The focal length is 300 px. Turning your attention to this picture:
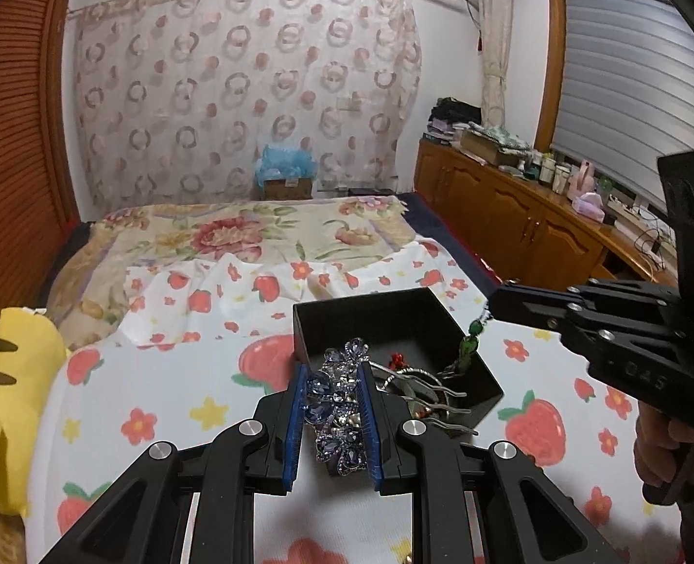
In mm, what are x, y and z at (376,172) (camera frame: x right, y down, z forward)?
(214, -781, 2030)

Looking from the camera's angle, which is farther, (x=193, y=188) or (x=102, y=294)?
(x=193, y=188)

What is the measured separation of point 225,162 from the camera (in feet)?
5.619

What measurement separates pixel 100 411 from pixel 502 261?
1.694 meters

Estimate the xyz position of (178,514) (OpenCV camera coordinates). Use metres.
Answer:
(-0.043, 0.059, 0.050)

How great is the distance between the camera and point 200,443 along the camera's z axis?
0.602ft

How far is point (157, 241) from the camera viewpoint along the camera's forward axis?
91.9 centimetres

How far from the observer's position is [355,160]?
1.959 meters

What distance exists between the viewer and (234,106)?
153.0 cm

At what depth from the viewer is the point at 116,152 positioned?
1366mm

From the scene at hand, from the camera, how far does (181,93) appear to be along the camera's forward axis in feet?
4.404

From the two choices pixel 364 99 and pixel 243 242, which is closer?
pixel 243 242

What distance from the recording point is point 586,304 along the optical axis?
4.71 inches

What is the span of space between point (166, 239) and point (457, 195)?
164.9cm

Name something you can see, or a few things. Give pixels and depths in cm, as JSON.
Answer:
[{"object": "black box", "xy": [430, 315], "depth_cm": 27.0}]

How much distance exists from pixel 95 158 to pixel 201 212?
1.181 m

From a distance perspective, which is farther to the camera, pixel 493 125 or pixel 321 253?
pixel 493 125

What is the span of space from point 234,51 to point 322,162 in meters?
0.981
